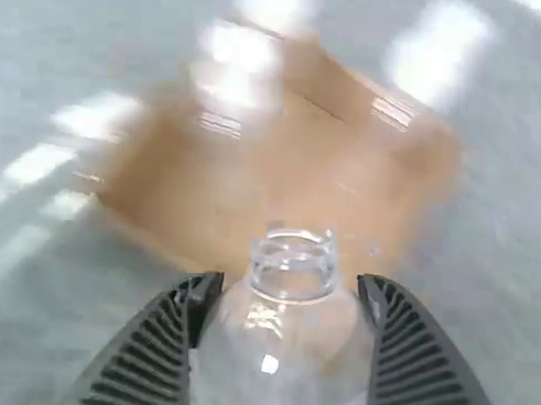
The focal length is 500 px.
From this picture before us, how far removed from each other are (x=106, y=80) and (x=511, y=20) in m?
0.37

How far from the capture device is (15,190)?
0.32m

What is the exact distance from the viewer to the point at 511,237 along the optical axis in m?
0.36

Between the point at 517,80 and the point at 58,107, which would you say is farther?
the point at 517,80

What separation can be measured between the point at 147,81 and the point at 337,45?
0.519ft

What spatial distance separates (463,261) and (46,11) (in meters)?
0.35

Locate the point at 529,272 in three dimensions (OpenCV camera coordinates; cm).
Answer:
(19.0, 5.1, 35.2)

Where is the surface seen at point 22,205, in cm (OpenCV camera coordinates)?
(-15.0, 0.2, 31.7)

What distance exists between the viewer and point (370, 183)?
360mm

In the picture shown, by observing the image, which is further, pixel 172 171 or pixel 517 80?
pixel 517 80

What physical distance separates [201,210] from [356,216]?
10.7 cm

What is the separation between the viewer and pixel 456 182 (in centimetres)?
37.7

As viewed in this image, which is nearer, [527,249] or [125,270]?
[125,270]

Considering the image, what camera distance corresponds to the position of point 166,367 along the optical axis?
3.65 inches

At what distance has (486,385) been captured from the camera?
312mm

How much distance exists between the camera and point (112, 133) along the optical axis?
1.138 ft

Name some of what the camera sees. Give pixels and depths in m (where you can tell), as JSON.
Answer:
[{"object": "uncapped bottle", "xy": [282, 373]}, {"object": "cardboard box", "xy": [281, 174], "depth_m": 0.352}]

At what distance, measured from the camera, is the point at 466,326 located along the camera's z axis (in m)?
0.33
